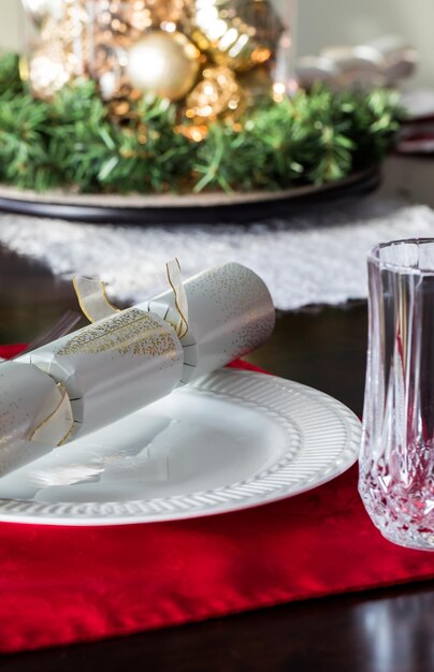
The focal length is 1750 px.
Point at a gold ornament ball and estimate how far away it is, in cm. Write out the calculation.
Position in the image: (163, 64)
Edge pixels: (128, 60), (198, 68)
Span in pixels = √((198 - 128)² + (68 - 60)²) = 70 px
Real span ≈ 6.2 cm
Distance = focal length · real span / span in pixels = 1750 · 6.2 / 70 = 155.0 cm
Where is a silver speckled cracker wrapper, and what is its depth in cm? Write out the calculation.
Position in the image: (219, 317)
Edge pixels: (182, 376), (262, 280)
Span in pixels = √((262 - 182)² + (376 - 280)²) = 125 px
Real span ≈ 7.0 cm
Distance = focal length · real span / span in pixels = 1750 · 7.0 / 125 = 98.0 cm
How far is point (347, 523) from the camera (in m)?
0.862
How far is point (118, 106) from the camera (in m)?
1.577
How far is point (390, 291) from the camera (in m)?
0.822
